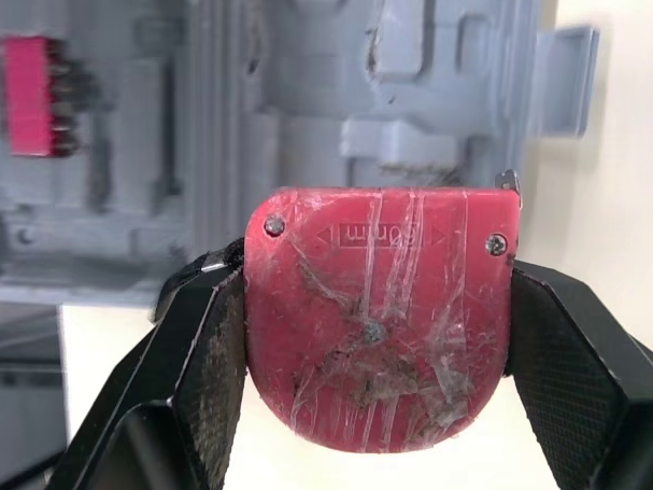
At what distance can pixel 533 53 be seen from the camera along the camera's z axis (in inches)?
6.00

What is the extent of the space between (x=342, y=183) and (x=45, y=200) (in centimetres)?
13.1

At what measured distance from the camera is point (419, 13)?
16.2 cm

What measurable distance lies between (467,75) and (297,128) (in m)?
0.070

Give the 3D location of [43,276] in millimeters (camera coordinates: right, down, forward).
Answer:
(-121, 13, 182)

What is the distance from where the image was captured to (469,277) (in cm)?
8.4

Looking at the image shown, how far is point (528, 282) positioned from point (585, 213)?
0.127 m

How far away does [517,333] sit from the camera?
0.084 meters

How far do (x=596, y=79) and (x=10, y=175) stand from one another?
0.250 metres

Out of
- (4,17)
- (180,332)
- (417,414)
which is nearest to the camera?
(180,332)

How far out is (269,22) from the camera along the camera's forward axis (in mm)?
165

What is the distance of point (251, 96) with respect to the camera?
0.169 m

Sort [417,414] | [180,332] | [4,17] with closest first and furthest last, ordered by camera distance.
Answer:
[180,332], [417,414], [4,17]

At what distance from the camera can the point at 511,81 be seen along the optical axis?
158 millimetres

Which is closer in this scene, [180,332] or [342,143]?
[180,332]

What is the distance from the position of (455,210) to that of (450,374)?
33mm

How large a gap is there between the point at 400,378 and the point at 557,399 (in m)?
0.029

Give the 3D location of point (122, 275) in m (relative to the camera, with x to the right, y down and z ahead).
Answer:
(-0.088, 0.013, 0.182)

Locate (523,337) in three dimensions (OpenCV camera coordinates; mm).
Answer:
(39, 18, 82)

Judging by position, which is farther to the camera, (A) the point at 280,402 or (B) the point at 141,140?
(B) the point at 141,140

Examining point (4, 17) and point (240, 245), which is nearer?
point (240, 245)

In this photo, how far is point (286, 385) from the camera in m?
0.088

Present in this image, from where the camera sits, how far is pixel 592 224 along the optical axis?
18.2cm
